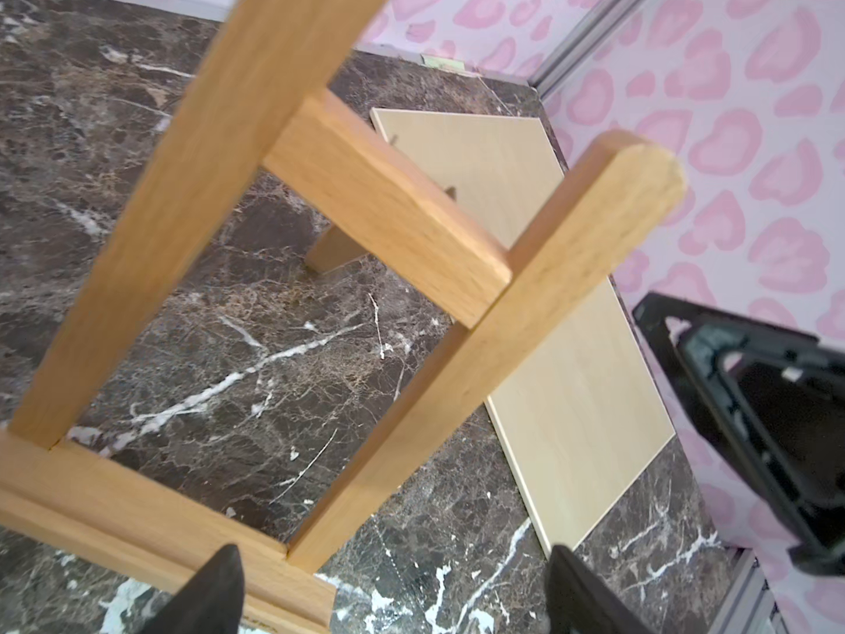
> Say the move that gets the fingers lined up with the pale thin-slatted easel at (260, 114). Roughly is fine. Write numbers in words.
thirty-three millimetres left; ninety-one millimetres up
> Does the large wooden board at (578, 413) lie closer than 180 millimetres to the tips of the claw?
nope
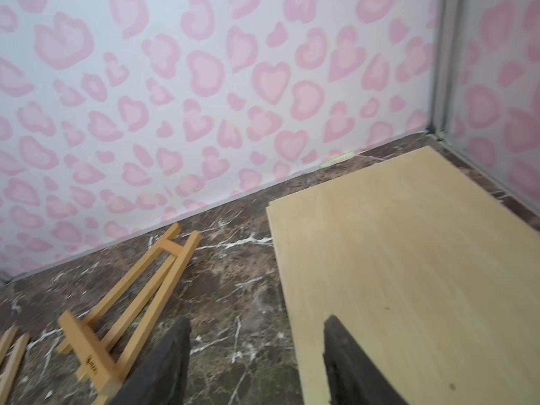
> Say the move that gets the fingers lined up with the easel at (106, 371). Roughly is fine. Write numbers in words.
one hundred ninety-six millimetres left; two hundred forty-seven millimetres down
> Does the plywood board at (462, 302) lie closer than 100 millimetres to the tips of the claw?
nope
